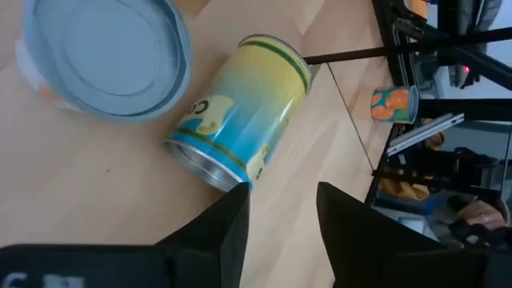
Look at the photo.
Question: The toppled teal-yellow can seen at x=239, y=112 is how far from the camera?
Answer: 15.8 centimeters.

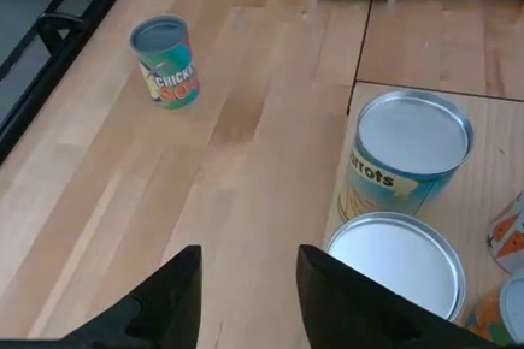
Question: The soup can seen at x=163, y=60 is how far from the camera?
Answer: 42.3 centimeters.

